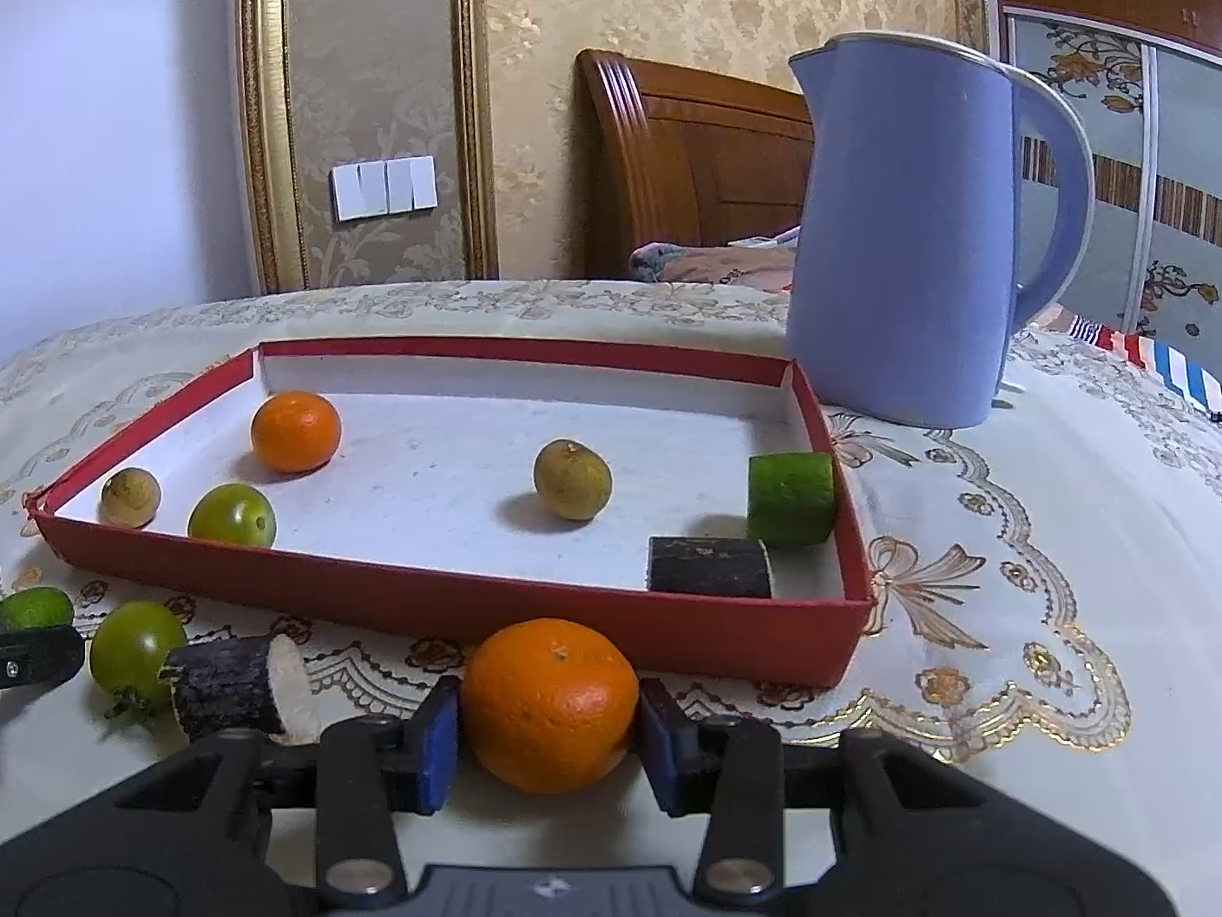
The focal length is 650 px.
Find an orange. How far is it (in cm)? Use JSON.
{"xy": [550, 694], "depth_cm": 12.2}
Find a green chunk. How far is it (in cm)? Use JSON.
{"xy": [791, 502], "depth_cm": 21.1}
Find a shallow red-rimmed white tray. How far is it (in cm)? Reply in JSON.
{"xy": [425, 529], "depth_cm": 24.8}
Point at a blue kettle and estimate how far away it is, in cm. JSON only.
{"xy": [907, 301], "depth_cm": 30.6}
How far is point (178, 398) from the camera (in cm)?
30.6
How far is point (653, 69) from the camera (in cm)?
105.9
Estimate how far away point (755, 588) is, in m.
0.167
